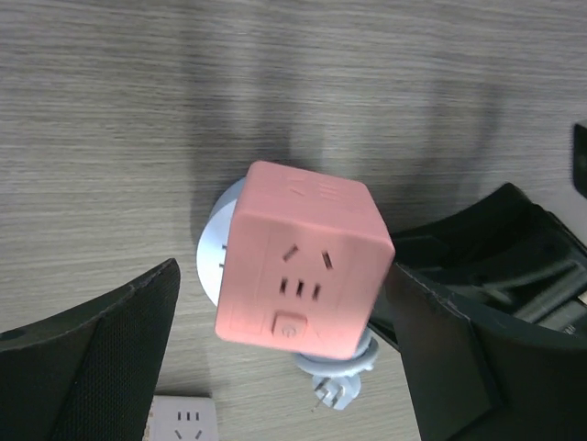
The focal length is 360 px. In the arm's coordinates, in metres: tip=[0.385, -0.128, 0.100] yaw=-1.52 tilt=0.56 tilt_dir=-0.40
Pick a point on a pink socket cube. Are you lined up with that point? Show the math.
Pink socket cube: at (310, 252)
Going straight down, the gripper lands at: (286, 266)
Error right in the image: about 0.003 m
Error up in the image: about 0.015 m
Image right, in the arm's axes = (cos(yaw), sin(yaw)) = (cos(-1.52), sin(-1.52)) = (0.051, -0.999)
Image up, in the arm's axes = (-sin(yaw), cos(yaw)) = (0.999, 0.051)
Move = error right * image right + error up * image up = 0.003 * (0.051, -0.999) + 0.015 * (0.999, 0.051) = (0.015, -0.002) m
Target = tip + move = (0.385, -0.128) + (0.015, -0.002) = (0.400, -0.130) m
Length of the move = sqrt(0.015^2 + (-0.002)^2) = 0.015 m
Lined up (within 0.02 m)? 0.015 < 0.02, so yes
